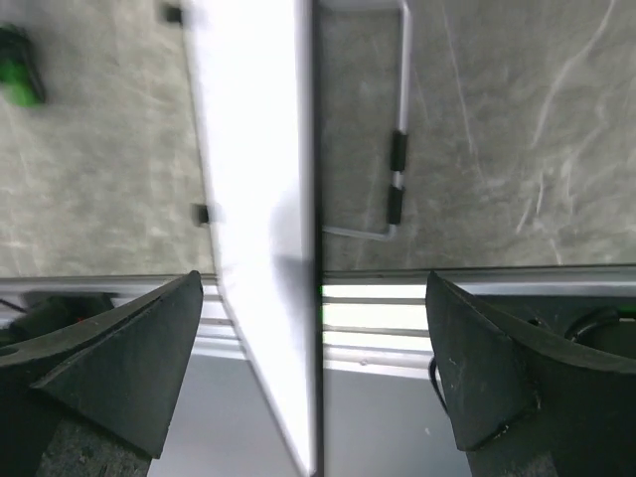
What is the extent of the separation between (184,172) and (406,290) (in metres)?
0.219

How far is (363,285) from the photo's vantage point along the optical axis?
312 millimetres

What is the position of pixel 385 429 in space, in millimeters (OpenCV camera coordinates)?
(56, 182, 364)

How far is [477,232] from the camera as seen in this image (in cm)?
25.8

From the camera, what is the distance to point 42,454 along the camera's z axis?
70mm

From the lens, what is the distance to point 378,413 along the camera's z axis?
360 millimetres

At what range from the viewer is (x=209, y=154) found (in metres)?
0.323

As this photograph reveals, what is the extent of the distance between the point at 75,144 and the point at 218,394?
31.7cm

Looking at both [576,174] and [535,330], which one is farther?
[576,174]

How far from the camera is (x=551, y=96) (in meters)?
0.213

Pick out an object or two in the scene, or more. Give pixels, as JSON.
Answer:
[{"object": "wire stand", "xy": [399, 149]}]

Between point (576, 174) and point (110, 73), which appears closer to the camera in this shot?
point (576, 174)

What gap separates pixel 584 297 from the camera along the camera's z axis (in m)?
0.237

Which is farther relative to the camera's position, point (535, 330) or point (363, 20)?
point (363, 20)

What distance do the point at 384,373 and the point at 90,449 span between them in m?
0.285

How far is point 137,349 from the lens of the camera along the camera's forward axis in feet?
0.328

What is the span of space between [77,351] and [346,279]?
9.77 inches

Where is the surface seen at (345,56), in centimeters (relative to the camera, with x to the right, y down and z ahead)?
(1.3, -11.6, 25.1)
